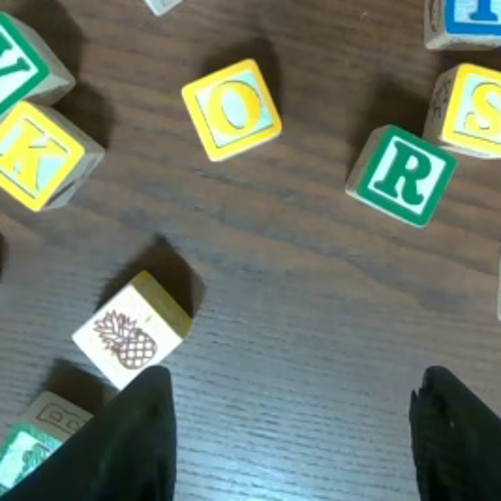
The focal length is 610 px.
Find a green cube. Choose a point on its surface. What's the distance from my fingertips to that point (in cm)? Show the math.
Where the fingertips would meet: pixel (283, 402), depth ~ 9.5 cm
Green cube: pixel (400, 177), depth ~ 22.7 cm
Ahead = object depth - fingertip depth = 22.7 - 9.5 = 13.2 cm
Right of the fingertips ~ 4.2 cm
Down from the fingertips ~ -3.7 cm
Distance = sqrt(ahead**2 + right**2 + down**2) = sqrt(13.2**2 + 4.2**2 + (-3.7)**2) = 14.3 cm
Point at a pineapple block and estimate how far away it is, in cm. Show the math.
Position in the image: (137, 329)
Edge pixels: (106, 302), (160, 360)
Size in pixels = sqrt((160 - 106)**2 + (360 - 302)**2) = 79 px
Physical size ~ 2.9 cm
Depth = focal length * physical size / size in pixels = 610 * 2.9 / 79 = 22.4 cm
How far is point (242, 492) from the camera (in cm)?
25.9
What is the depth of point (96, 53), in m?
0.250
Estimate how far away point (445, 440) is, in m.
0.077
